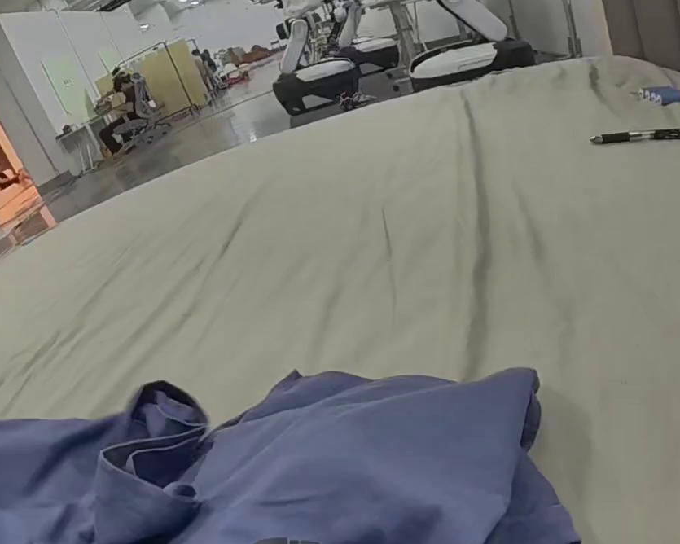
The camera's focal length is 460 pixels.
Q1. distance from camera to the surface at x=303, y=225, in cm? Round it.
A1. The camera is 55 centimetres from the surface at x=303, y=225.

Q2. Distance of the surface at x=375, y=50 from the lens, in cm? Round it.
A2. 464 centimetres from the camera.

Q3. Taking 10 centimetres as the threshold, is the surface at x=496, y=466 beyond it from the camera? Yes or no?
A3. yes

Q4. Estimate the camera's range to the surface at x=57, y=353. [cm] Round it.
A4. I'd say 47 centimetres.

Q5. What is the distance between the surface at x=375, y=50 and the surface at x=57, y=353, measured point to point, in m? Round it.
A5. It's about 4.90 metres.

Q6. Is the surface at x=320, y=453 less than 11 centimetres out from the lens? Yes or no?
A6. no

